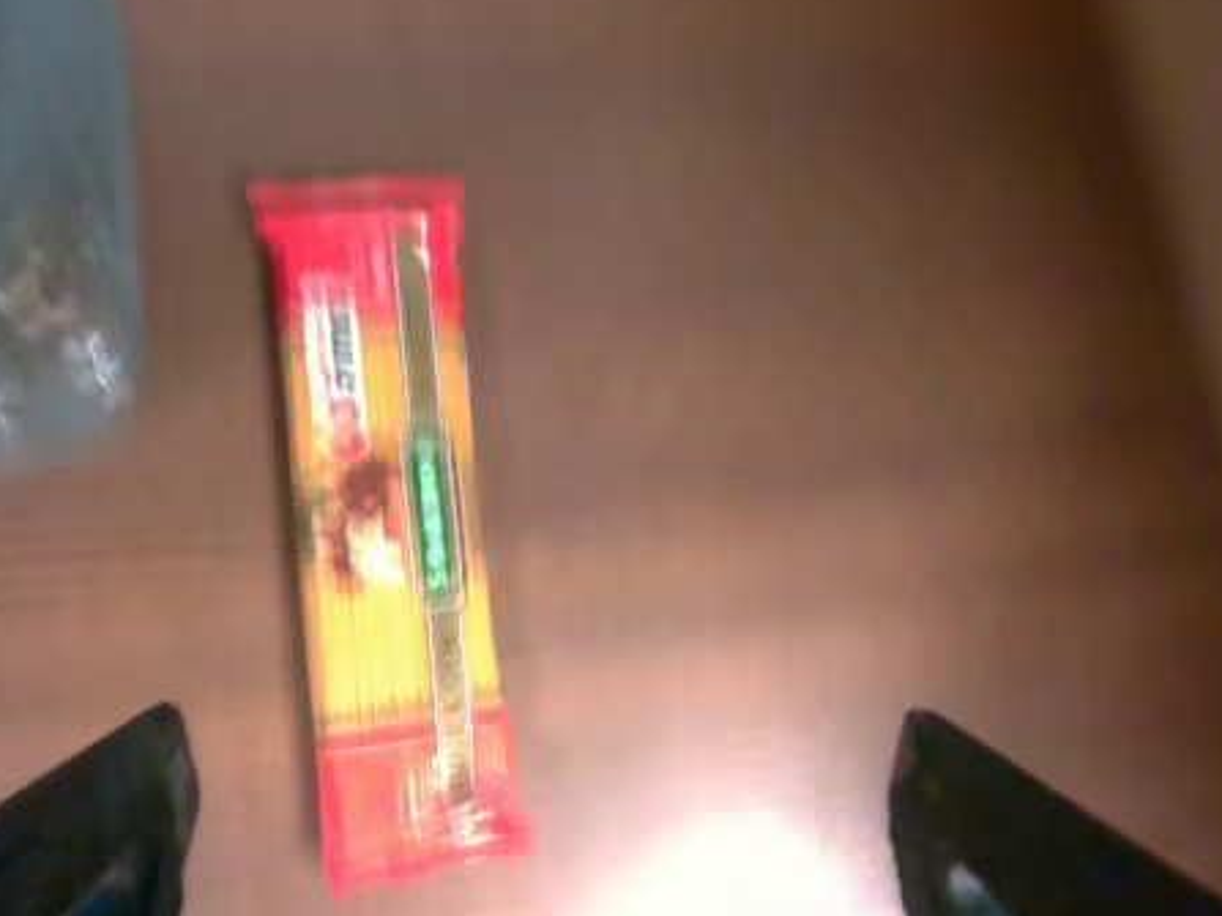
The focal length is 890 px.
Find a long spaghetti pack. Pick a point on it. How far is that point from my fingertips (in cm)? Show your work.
Where the fingertips would meet: at (542, 752), depth ≈ 9.5 cm
Long spaghetti pack: at (416, 766), depth ≈ 38.1 cm
Ahead = object depth − fingertip depth = 38.1 − 9.5 = 28.6 cm
Right of the fingertips ≈ -5.5 cm
Down from the fingertips ≈ 11.2 cm
Distance = √(ahead² + right² + down²) = √(28.6² + (-5.5)² + 11.2²) = 31.2 cm
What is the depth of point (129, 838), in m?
0.08
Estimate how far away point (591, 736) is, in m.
0.43
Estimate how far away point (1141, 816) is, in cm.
47.6
